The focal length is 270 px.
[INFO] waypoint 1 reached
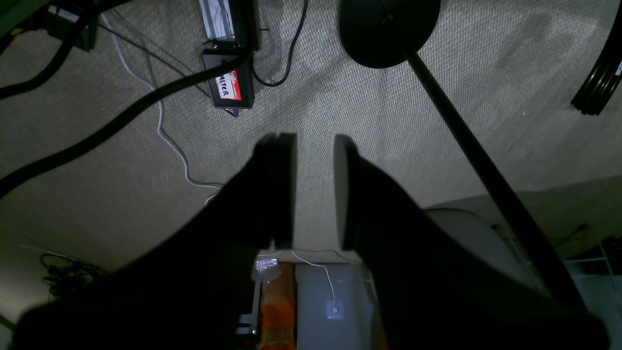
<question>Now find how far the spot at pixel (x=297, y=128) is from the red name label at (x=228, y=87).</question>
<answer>~10.5 inches</answer>
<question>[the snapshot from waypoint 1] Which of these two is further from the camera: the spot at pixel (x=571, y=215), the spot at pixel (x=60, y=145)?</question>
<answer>The spot at pixel (x=571, y=215)</answer>
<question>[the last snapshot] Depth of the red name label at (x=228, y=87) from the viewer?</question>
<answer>~23.6 inches</answer>
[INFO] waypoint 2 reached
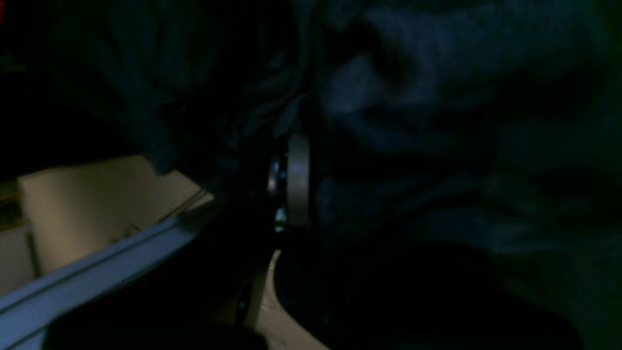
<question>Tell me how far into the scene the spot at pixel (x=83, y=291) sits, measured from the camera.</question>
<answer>~8.4 inches</answer>
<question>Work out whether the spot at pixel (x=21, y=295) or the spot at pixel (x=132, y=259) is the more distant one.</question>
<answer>The spot at pixel (x=132, y=259)</answer>
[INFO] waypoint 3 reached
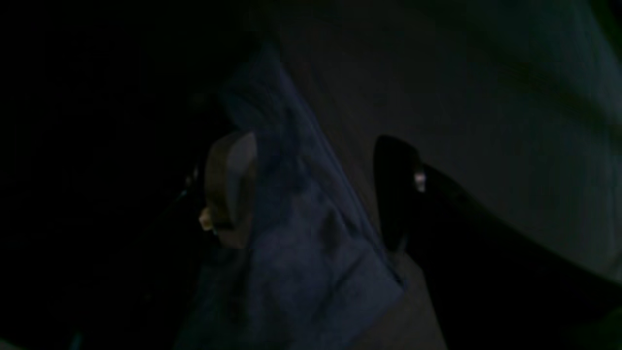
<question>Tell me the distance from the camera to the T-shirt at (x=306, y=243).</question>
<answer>~7.9 inches</answer>
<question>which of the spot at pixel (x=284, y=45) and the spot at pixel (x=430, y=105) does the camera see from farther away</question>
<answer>The spot at pixel (x=430, y=105)</answer>
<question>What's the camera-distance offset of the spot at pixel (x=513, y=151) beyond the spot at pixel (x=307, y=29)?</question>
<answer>~2.7 inches</answer>
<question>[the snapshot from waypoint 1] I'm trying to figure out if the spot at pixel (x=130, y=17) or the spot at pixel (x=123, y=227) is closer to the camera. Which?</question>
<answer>The spot at pixel (x=130, y=17)</answer>
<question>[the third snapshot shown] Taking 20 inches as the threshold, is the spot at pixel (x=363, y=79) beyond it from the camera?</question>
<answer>No</answer>
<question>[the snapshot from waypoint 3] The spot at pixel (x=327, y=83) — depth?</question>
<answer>~7.1 inches</answer>
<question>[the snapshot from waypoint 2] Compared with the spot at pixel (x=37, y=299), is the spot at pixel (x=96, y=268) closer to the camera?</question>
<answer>No</answer>
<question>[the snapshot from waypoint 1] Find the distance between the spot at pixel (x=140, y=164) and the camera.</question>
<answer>~35.5 inches</answer>
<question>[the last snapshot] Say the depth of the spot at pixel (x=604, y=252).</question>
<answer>~12.4 inches</answer>
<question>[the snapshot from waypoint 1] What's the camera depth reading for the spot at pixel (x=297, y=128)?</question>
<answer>~32.2 inches</answer>
